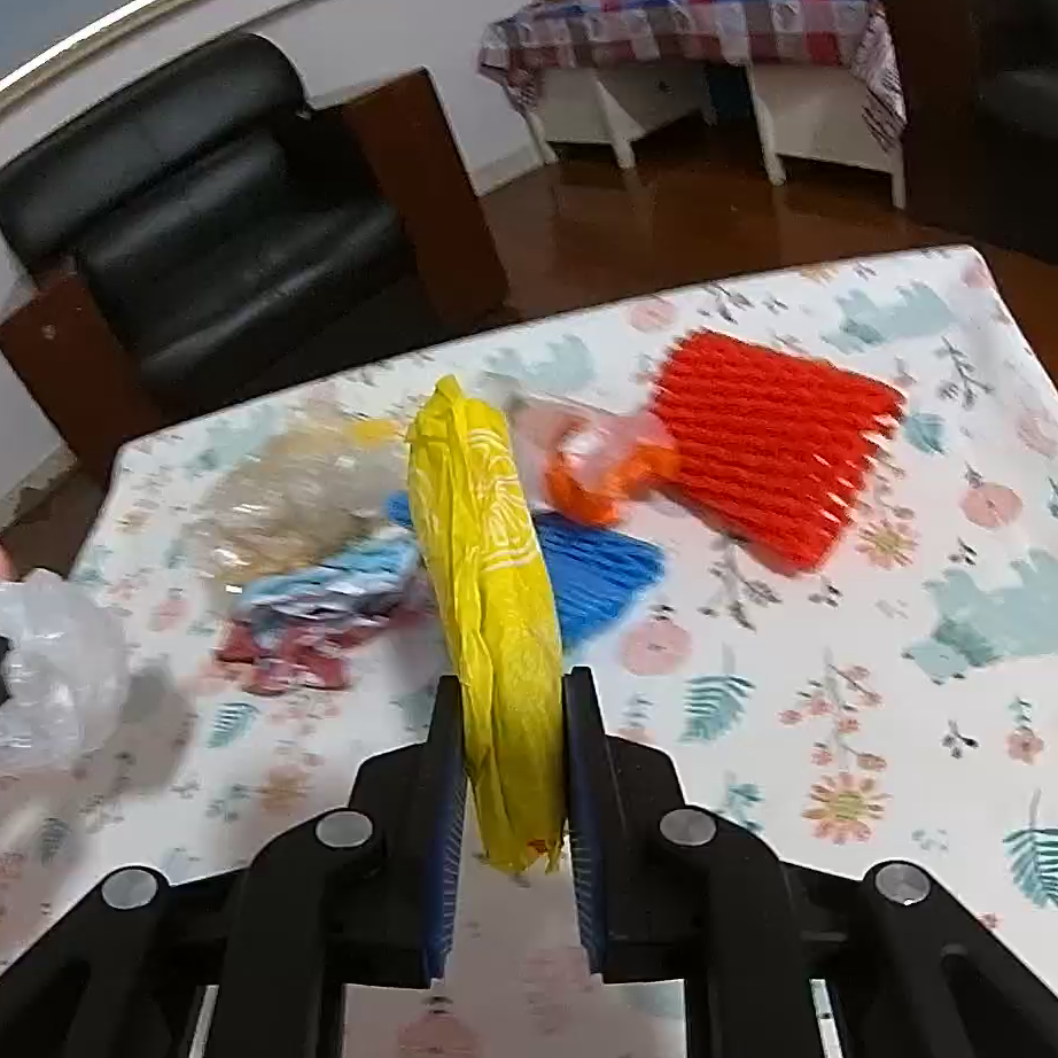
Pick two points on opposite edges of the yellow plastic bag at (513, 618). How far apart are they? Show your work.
Real size ≈ 2.0 cm
Endpoints: (445, 633), (554, 610)
Size in pixels = √((554 - 445)² + (633 - 610)²) = 111 px
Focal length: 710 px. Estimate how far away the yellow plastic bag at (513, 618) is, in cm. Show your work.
Distance = focal length × real size / size in pixels = 710 × 2.0 / 111 = 12.8 cm
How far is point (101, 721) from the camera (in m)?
0.149
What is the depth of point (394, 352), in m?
1.346
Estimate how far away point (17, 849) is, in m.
0.231
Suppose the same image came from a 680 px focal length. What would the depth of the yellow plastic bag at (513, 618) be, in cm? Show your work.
Distance = focal length × real size / size in pixels = 680 × 2.0 / 111 = 12.3 cm
